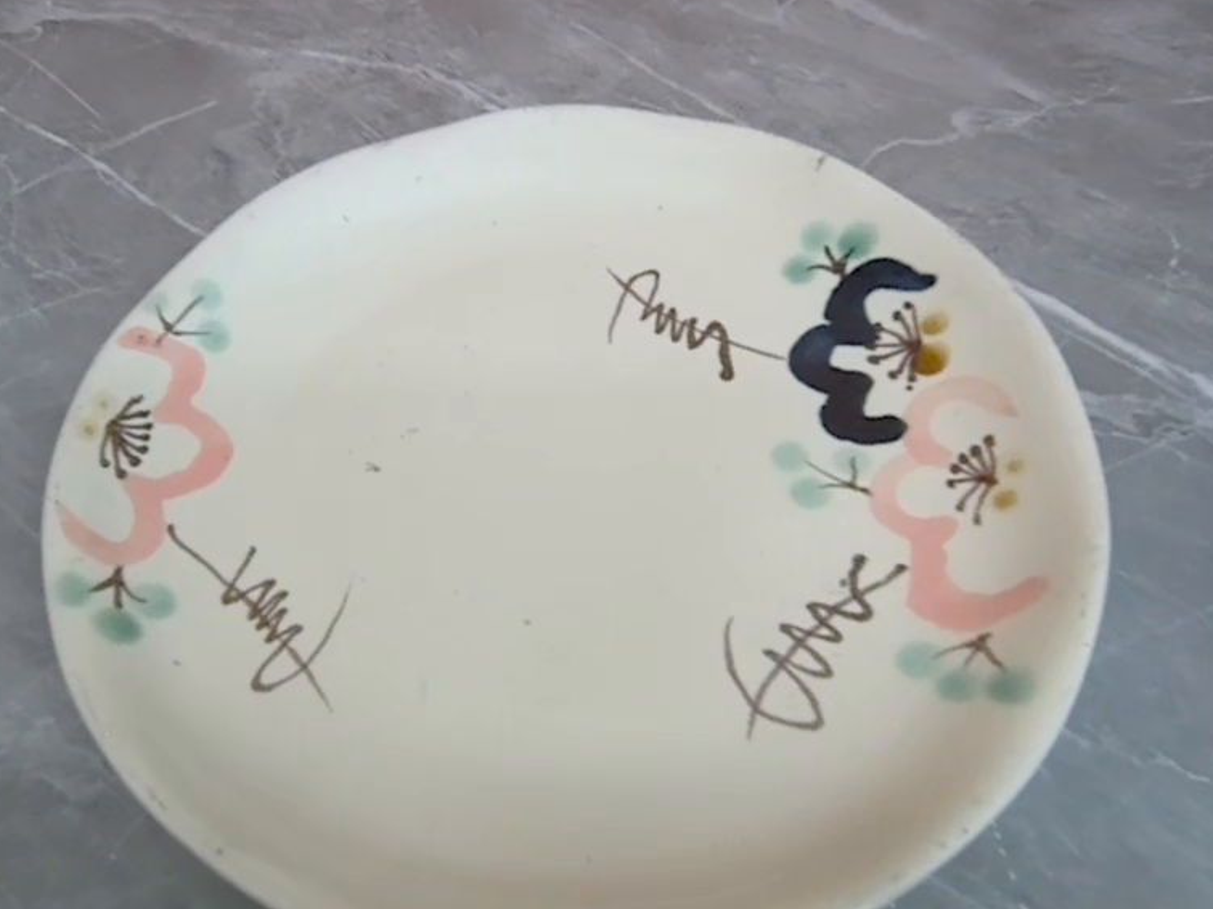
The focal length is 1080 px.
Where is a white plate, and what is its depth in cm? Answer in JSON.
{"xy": [571, 643], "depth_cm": 19.5}
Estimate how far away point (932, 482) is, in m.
0.209
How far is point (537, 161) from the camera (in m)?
0.271
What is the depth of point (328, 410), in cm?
23.3
